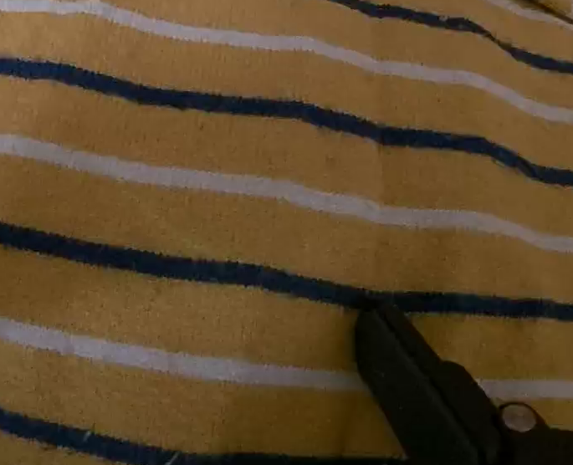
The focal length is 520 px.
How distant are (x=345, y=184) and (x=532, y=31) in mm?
99

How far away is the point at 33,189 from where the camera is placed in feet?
0.33

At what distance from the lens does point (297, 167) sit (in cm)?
11.9

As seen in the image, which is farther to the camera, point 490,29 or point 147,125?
point 490,29

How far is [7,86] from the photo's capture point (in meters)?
0.10

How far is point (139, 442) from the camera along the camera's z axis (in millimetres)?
96

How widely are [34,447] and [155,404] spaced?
0.03 metres

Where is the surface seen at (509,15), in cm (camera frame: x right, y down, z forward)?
(8.1, -6.8, 15.4)

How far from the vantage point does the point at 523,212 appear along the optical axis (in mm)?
131

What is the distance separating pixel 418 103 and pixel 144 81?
2.84 inches

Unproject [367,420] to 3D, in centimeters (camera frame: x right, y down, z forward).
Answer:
(2.0, 4.1, 10.9)

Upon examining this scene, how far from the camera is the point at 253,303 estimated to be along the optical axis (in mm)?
109

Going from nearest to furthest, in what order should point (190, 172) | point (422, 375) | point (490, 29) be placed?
point (422, 375)
point (190, 172)
point (490, 29)

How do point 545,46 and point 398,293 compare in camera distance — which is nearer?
point 398,293

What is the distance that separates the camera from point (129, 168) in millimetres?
109

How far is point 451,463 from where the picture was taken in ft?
0.26

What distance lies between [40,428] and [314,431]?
0.186ft

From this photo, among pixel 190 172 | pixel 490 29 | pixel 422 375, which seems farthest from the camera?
pixel 490 29

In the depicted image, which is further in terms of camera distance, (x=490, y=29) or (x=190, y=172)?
(x=490, y=29)

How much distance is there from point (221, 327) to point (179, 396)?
0.02 m

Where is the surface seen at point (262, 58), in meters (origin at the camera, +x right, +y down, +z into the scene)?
(-0.005, -0.044, 0.125)

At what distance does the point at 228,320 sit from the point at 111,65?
2.62 inches

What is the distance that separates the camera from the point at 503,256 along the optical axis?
124mm
